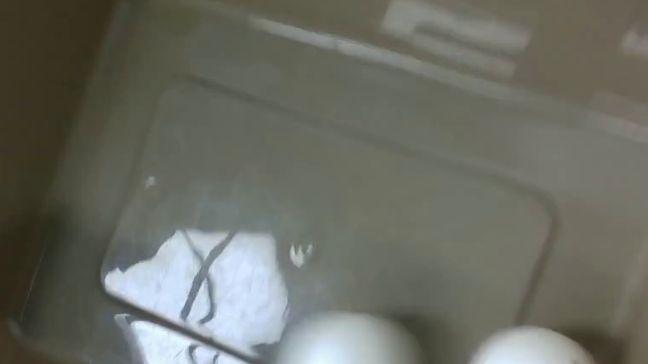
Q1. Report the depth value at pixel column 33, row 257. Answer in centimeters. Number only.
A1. 36.0

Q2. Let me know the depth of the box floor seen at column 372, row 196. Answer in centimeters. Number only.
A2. 30.5

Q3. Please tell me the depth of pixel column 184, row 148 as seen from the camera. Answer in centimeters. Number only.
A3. 34.3

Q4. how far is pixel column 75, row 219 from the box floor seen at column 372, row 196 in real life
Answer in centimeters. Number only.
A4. 14.6

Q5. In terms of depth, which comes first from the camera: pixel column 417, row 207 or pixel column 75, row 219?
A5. pixel column 417, row 207

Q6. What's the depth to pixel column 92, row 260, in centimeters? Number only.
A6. 35.4

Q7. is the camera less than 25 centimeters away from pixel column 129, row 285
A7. Nope

